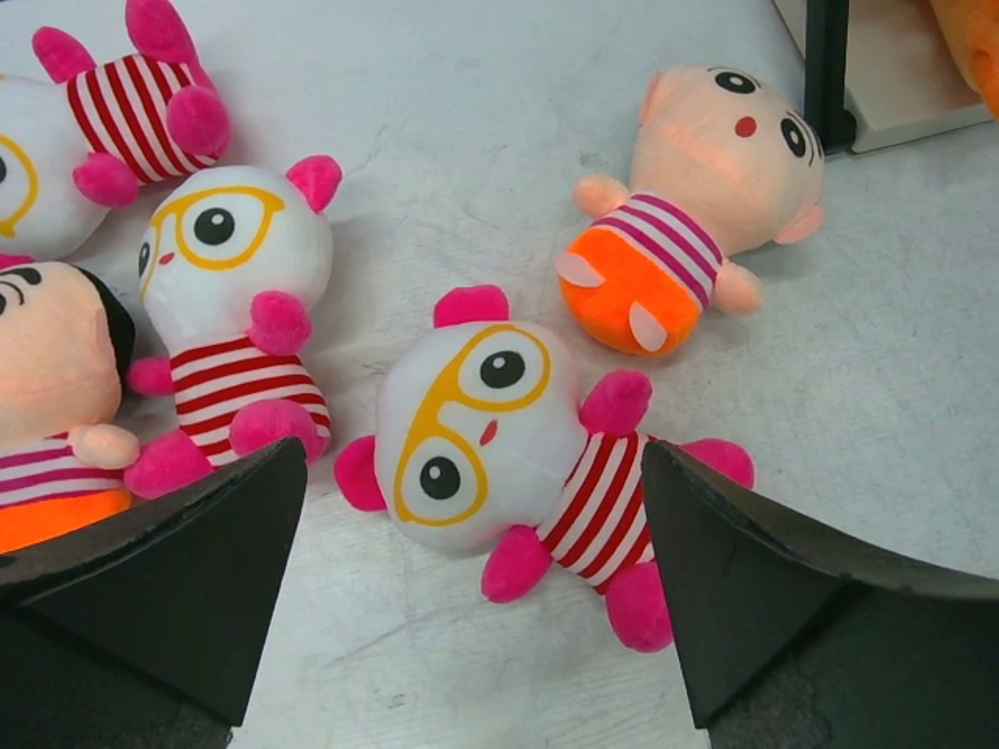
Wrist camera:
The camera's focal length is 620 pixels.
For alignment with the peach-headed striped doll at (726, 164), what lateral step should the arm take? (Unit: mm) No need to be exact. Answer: 120 right
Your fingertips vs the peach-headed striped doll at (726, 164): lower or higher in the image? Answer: lower
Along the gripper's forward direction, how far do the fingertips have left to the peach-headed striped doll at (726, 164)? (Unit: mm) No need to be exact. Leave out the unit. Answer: 204
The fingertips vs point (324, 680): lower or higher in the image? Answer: higher
